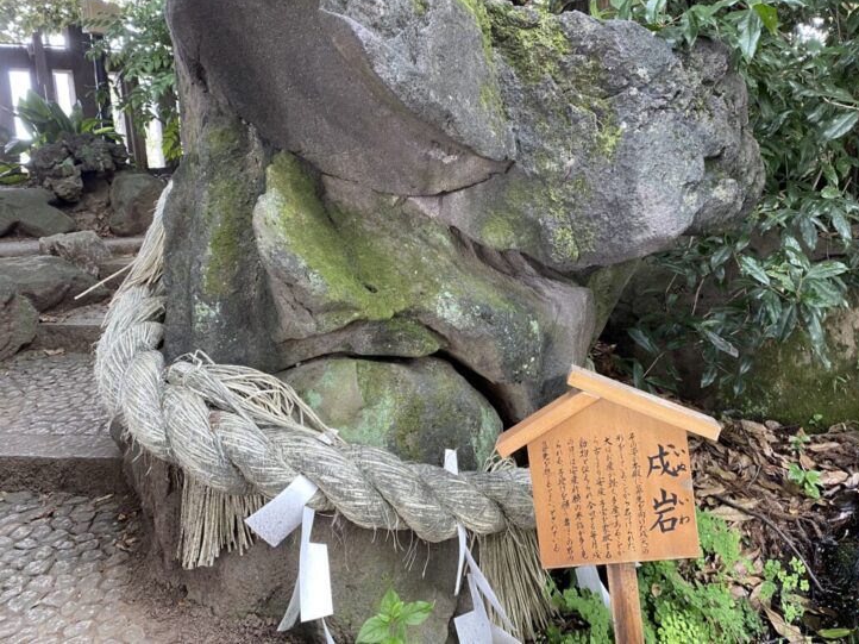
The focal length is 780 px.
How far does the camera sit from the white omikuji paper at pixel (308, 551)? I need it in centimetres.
about 159.5 centimetres
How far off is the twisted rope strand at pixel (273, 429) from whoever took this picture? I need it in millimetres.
about 1729 millimetres
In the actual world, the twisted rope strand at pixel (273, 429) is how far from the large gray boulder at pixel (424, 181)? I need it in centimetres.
about 65.1 centimetres
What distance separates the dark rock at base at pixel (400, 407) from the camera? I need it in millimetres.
about 1859 millimetres
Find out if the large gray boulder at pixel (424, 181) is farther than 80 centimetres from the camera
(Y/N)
Y
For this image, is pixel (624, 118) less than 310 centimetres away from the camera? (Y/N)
Y
